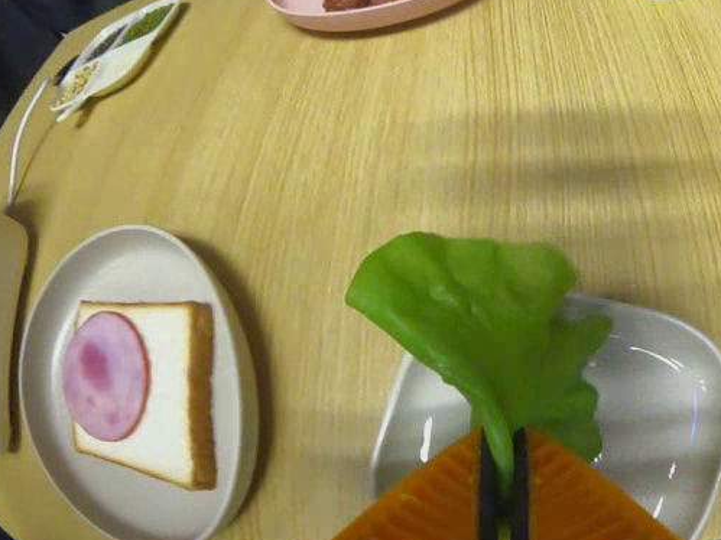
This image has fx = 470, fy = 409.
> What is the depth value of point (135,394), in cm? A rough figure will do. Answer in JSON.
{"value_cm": 22}
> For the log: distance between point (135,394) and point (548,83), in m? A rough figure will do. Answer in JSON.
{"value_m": 0.30}
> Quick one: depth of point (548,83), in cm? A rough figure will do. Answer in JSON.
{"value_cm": 24}
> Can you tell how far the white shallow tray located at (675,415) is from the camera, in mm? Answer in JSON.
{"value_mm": 150}
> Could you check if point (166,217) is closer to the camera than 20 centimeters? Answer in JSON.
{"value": false}
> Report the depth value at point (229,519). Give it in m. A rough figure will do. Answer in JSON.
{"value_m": 0.19}
